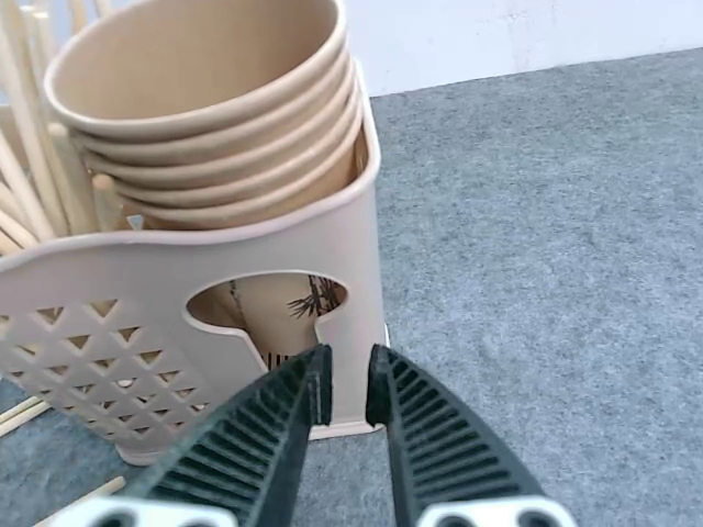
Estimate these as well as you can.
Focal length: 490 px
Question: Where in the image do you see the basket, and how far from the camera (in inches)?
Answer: (132, 307), 5.8 inches

